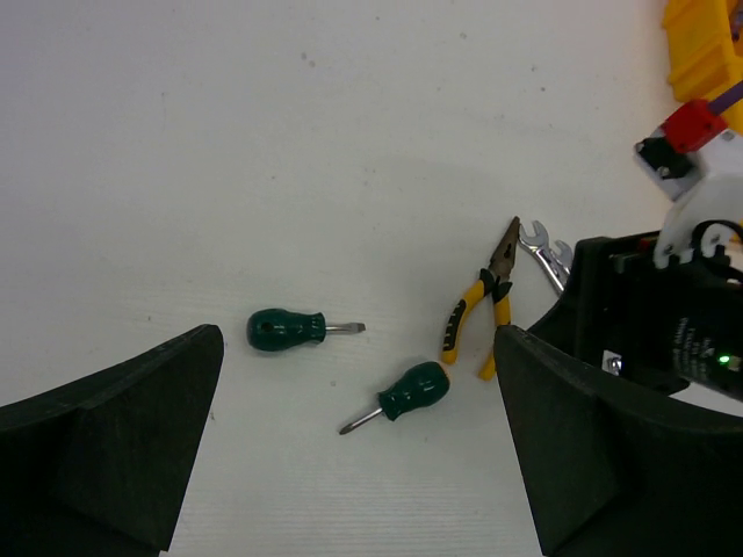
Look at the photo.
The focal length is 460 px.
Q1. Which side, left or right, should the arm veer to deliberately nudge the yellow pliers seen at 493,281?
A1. right

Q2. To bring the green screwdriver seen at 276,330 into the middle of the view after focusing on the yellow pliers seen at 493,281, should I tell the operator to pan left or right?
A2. left

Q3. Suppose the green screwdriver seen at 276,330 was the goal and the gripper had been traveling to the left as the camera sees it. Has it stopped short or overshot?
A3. stopped short

